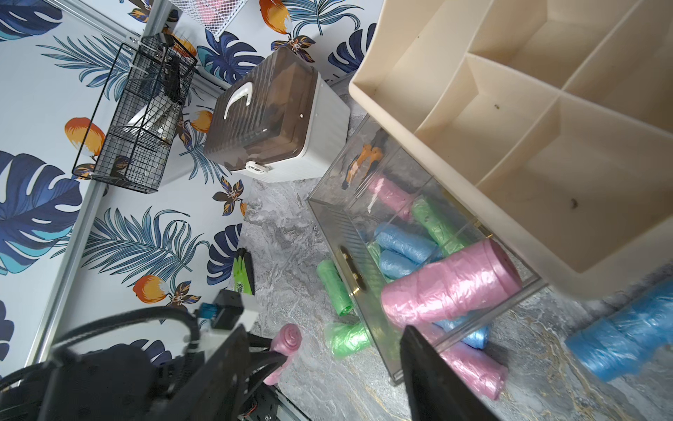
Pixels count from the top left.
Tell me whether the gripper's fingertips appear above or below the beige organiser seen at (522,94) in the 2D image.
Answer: Below
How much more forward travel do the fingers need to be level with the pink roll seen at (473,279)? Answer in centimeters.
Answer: 6.1 centimeters
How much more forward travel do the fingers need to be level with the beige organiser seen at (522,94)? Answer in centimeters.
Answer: 7.1 centimeters
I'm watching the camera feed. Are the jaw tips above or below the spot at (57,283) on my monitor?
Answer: Below
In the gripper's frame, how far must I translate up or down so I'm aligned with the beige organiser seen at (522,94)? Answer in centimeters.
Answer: 8.2 centimeters up
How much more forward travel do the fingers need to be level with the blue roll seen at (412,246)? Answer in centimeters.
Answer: 23.9 centimeters
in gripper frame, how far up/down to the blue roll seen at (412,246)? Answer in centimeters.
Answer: 12.7 centimeters down
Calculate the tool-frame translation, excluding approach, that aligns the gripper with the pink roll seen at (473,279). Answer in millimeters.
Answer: 100 millimeters to the right, then 26 millimeters down
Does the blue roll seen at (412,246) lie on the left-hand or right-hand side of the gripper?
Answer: Right
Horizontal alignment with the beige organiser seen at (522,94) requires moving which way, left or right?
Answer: Right
